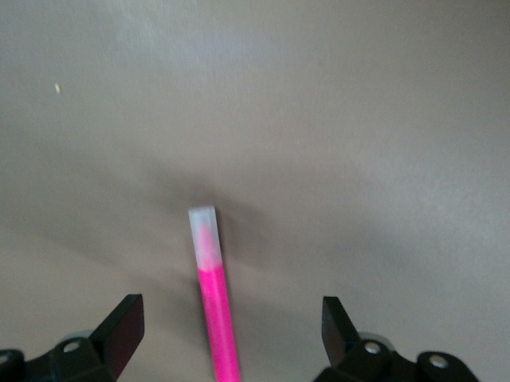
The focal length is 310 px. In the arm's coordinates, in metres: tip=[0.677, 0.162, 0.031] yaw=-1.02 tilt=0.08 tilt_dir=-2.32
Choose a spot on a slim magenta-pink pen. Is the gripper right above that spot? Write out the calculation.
Slim magenta-pink pen: at (213, 302)
Spot straight below the gripper: (238, 278)
Error right in the picture ≈ -0.014 m
Error up in the picture ≈ -0.011 m
Picture right, in the arm's axes = (cos(yaw), sin(yaw)) = (cos(-1.02), sin(-1.02)) = (0.523, -0.852)
Picture up, in the arm's axes = (-sin(yaw), cos(yaw)) = (0.852, 0.523)
Move = error right · picture right + error up · picture up = -0.014 · (0.523, -0.852) + (-0.011) · (0.852, 0.523) = (-0.017, 0.006) m
Goal = tip + move = (0.677, 0.162) + (-0.017, 0.006) = (0.660, 0.168) m
Distance to move = √((-0.017)² + 0.006²) = 0.018 m
Lined up (within 0.02 m)? 0.018 < 0.02, so yes
